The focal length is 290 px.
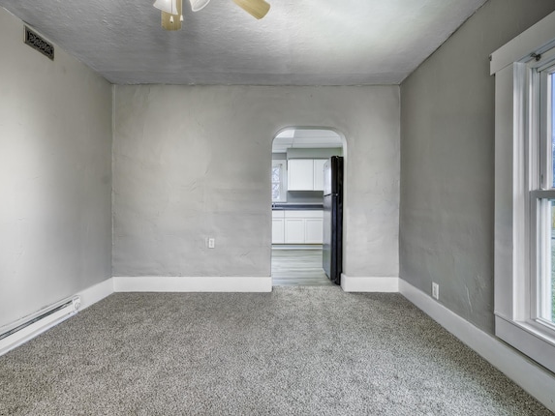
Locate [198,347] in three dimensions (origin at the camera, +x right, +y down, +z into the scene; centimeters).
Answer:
(-52, 91, 188)

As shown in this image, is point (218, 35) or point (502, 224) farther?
point (218, 35)

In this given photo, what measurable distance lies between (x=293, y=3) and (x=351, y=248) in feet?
7.58

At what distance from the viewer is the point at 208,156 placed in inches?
124

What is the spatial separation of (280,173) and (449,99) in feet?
16.7

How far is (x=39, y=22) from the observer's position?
200 centimetres

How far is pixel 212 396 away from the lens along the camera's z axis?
140 cm

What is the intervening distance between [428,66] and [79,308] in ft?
12.1

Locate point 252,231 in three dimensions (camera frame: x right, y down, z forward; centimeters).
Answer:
(-28, 26, 318)

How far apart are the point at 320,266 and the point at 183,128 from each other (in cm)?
282

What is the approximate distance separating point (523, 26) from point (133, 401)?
272 cm

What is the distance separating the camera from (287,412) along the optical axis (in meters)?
1.29

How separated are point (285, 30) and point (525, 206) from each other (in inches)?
73.6

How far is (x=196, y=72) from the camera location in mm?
2801

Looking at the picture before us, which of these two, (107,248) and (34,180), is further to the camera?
(107,248)

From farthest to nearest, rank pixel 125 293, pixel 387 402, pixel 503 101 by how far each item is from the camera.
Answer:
pixel 125 293, pixel 503 101, pixel 387 402

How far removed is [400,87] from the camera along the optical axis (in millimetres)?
3108

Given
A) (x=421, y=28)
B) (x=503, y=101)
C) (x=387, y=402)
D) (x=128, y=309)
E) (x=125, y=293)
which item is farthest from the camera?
(x=125, y=293)

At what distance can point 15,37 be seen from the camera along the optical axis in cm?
192

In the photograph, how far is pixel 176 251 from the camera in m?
3.14

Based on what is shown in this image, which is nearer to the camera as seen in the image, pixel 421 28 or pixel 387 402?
pixel 387 402

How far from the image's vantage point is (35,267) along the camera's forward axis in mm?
2097

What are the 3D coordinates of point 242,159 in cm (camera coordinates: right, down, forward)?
(-38, -53, 316)
